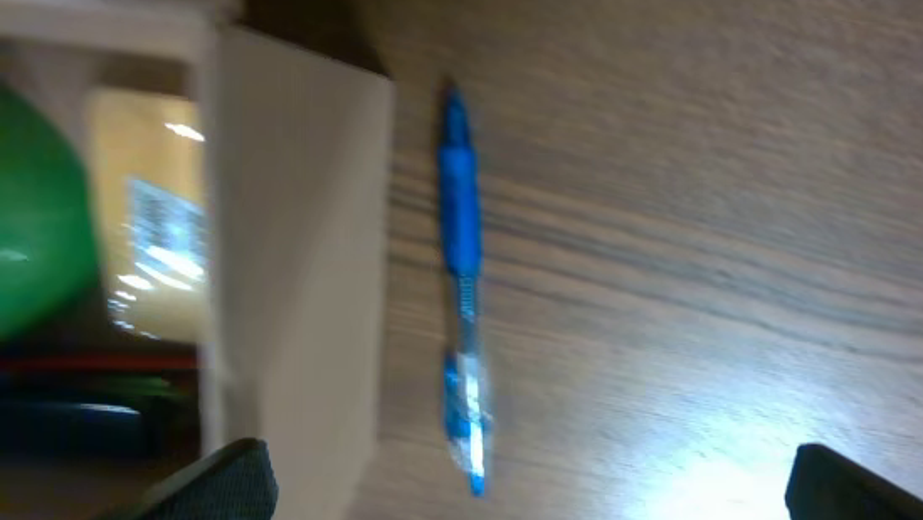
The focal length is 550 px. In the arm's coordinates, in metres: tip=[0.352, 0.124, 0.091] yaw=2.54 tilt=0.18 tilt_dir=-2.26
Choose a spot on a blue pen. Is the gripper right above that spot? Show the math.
Blue pen: pixel (468, 413)
Going straight down, the gripper lands at: (530, 294)
Offset right in the picture: about -0.023 m
Offset up in the picture: about -0.045 m
Picture right, in the arm's axes = (cos(yaw), sin(yaw)) = (cos(2.54), sin(2.54)) = (-0.824, 0.566)
Picture up, in the arm's axes = (-sin(yaw), cos(yaw)) = (-0.566, -0.824)
Move = offset right * picture right + offset up * picture up = -0.023 * (-0.824, 0.566) + (-0.045) * (-0.566, -0.824) = (0.044, 0.024) m
Target = tip + move = (0.352, 0.124) + (0.044, 0.024) = (0.396, 0.148) m
Length of the move = sqrt(0.044^2 + 0.024^2) = 0.050 m
Lined up (within 0.02 m)? 0.050 >= 0.02, so no
